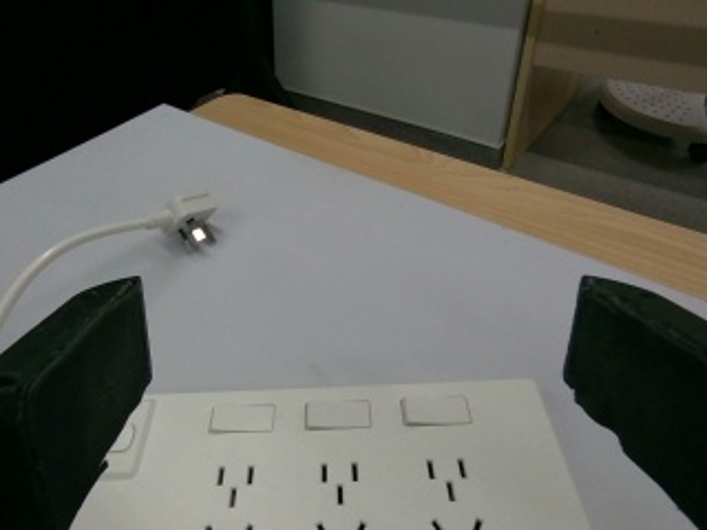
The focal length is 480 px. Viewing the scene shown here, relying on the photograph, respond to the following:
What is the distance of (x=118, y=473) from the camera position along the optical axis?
19.7 centimetres

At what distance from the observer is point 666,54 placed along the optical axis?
1169mm

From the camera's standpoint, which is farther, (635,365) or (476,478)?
(476,478)

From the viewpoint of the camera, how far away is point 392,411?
8.60 inches

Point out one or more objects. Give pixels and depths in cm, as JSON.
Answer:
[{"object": "strip", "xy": [345, 464], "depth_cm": 20.0}, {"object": "plug", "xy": [193, 221], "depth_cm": 33.4}]

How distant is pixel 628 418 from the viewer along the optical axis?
0.085 m

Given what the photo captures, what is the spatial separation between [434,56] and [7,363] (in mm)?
1551

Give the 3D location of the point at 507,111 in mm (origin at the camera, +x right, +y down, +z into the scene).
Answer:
(443, -447, 1434)

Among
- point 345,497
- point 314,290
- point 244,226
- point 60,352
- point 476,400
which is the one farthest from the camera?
point 244,226

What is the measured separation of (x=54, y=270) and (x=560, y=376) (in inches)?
13.29

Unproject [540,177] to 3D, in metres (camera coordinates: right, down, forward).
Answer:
(0.566, -0.267, 1.516)

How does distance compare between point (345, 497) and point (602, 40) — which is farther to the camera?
point (602, 40)

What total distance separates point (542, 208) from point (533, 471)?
251mm

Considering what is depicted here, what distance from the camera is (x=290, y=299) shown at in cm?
30.4

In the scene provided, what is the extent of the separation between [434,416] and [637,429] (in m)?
0.139

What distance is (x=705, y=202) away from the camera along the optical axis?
1407 millimetres

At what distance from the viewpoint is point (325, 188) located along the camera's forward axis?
395mm

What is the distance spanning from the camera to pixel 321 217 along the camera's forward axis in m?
0.365
